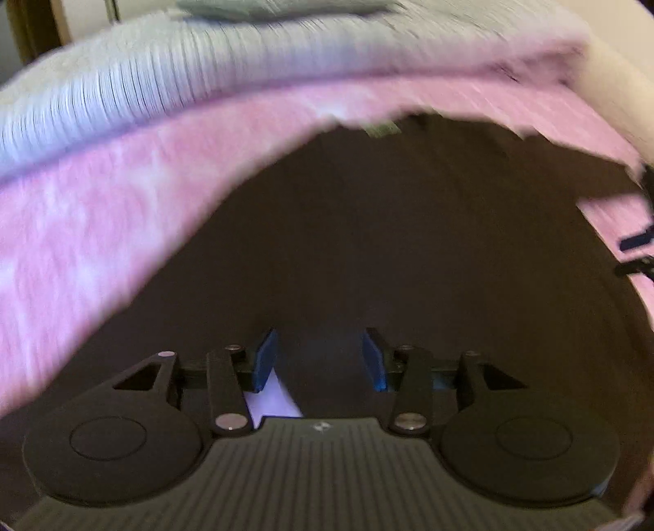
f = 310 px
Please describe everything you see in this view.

A dark brown garment, which looks like a shirt, is spread out over a mottled pink cover on a bed. Behind it lies a folded, ribbed blanket in pale bluish and lilac tones, with what looks like a grey-green pillow at the top edge. Your black gripper with its two blue-edged fingers is at the bottom, and part of another dark device shows at the right edge.

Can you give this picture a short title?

Dark shirt spread on a bed

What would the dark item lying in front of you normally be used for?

Wearing on the upper body

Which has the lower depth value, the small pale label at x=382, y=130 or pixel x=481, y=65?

The small pale label at x=382, y=130, by the look of it.

